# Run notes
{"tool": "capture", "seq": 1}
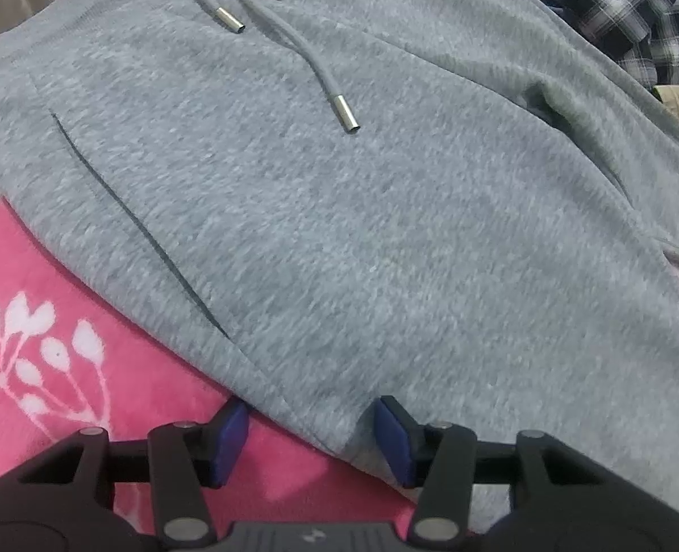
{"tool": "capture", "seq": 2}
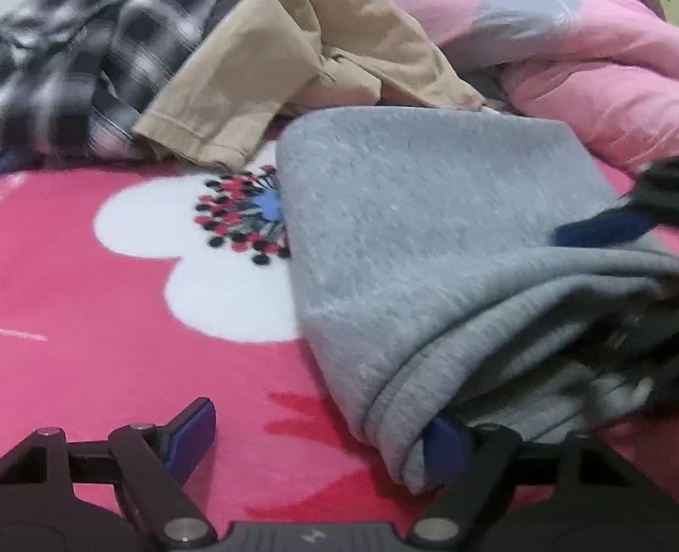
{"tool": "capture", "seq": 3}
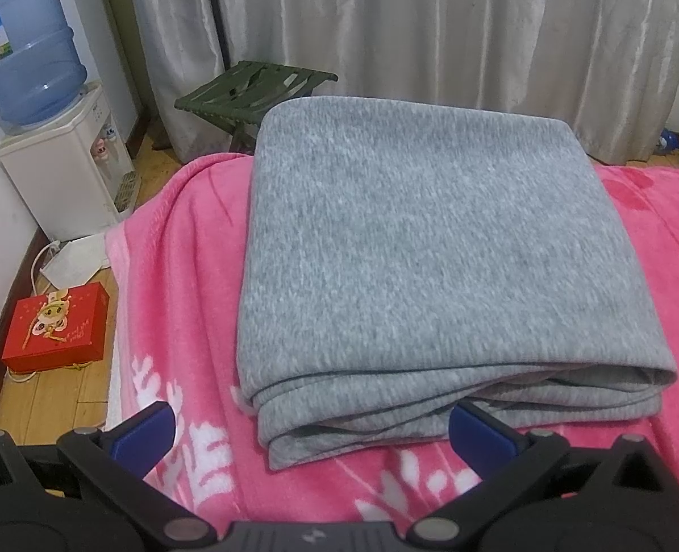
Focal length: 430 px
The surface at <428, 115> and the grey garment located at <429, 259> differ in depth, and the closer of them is the grey garment located at <429, 259>.
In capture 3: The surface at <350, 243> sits 20.2 cm from the camera.
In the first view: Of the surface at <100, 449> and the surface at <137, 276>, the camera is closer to the surface at <100, 449>.
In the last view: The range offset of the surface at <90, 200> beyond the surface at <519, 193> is 65.1 cm.
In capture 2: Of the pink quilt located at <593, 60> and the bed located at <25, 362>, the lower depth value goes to the bed.
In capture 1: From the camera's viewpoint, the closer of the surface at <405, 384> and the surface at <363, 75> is the surface at <405, 384>.
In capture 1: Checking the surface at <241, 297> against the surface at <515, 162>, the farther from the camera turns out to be the surface at <515, 162>.
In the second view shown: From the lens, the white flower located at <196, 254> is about 22.3 cm away.
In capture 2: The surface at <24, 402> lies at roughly 13.7 cm from the camera.
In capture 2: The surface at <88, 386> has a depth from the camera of 15.1 cm.
